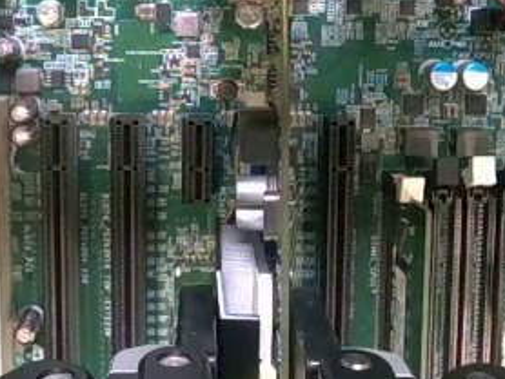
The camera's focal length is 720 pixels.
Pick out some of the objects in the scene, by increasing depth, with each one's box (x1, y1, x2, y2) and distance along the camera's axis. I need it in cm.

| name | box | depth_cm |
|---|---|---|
| silver capacitor | [11, 123, 40, 147] | 20.4 |
| silver capacitor | [9, 96, 40, 123] | 20.6 |
| black expansion slot | [320, 118, 358, 345] | 20.8 |
| black expansion slot | [180, 114, 214, 203] | 20.9 |
| black expansion slot | [40, 112, 82, 363] | 20.9 |
| black expansion slot | [109, 114, 147, 352] | 21.0 |

